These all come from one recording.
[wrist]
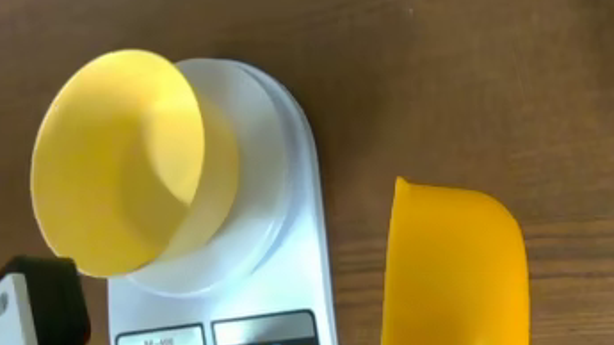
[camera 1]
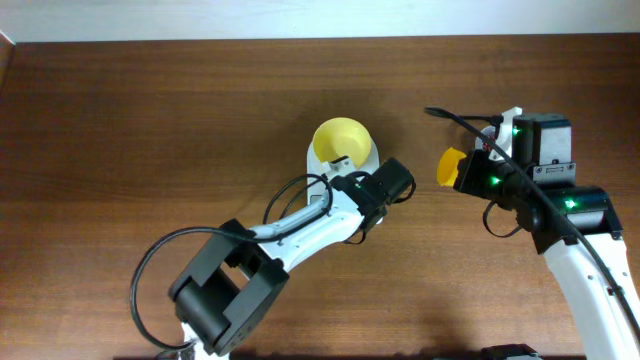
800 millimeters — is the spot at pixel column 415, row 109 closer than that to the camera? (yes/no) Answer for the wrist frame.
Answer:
yes
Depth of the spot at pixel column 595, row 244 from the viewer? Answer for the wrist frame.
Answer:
269 millimeters
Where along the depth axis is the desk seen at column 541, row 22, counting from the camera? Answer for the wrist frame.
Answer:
303 millimeters
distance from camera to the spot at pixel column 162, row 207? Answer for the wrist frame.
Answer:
352 millimeters
